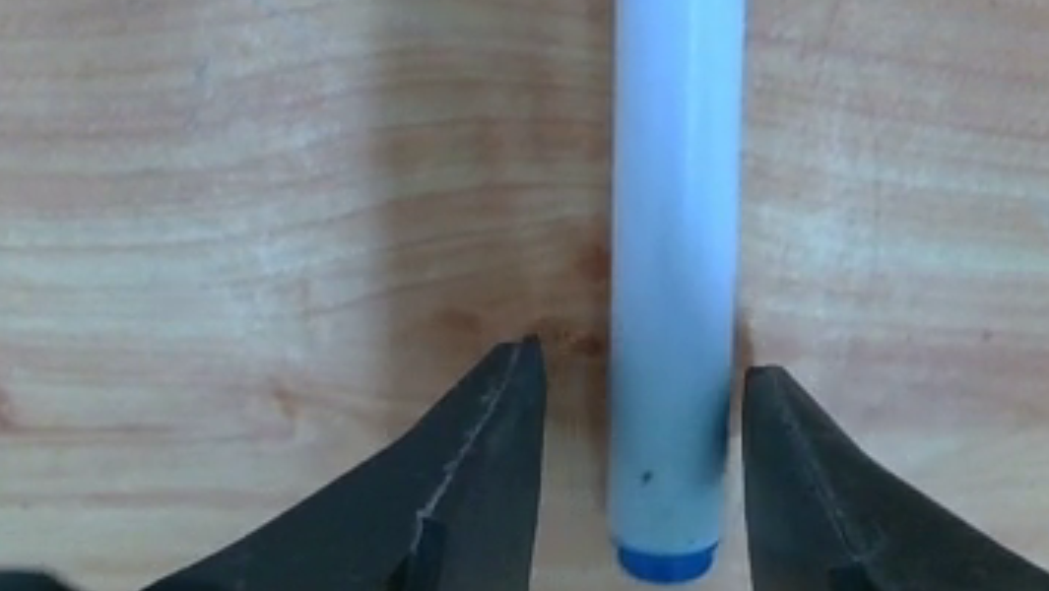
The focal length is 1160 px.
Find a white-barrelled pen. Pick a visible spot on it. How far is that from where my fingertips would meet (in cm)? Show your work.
Where the fingertips would meet: pixel (635, 379), depth ≈ 14.9 cm
White-barrelled pen: pixel (681, 48), depth ≈ 13.0 cm
Ahead = object depth − fingertip depth = 13.0 − 14.9 = -1.9 cm
Right of the fingertips ≈ 0.5 cm
Down from the fingertips ≈ -3.9 cm
Total distance = √(ahead² + right² + down²) = √((-1.9)² + 0.5² + (-3.9)²) = 4.4 cm
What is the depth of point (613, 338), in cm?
14.4
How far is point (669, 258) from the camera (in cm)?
13.6
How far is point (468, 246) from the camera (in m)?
0.147
